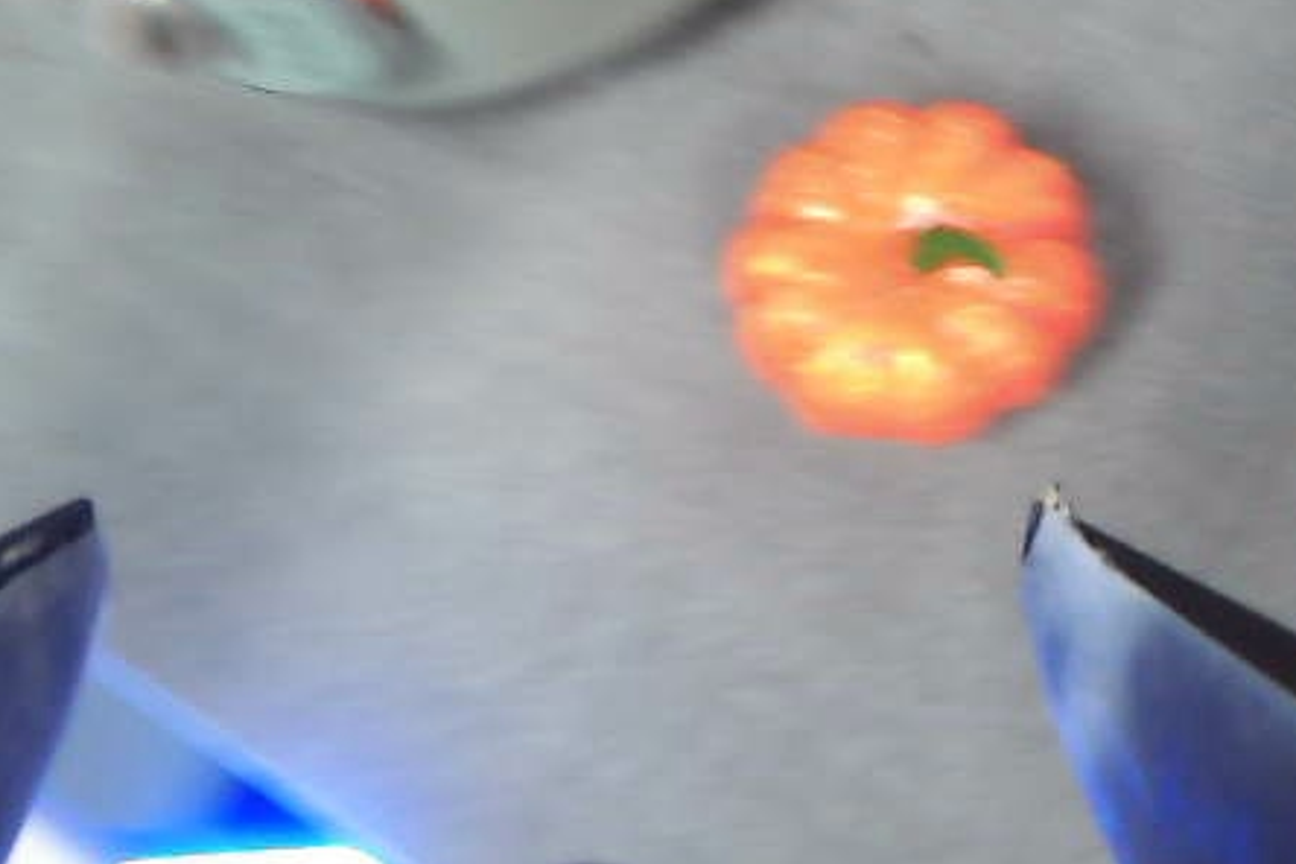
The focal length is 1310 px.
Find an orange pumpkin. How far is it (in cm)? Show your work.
Pixel: (912, 270)
Opposite edges: (725, 272), (1098, 272)
Size in the image = 1098 − 725 = 373 px
Actual size ≈ 8.2 cm
Depth = focal length × actual size ÷ size in the image = 1310 × 8.2 ÷ 373 = 28.8 cm
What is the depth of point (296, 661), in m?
0.359
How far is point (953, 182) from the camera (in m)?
0.293
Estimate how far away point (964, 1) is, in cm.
35.6
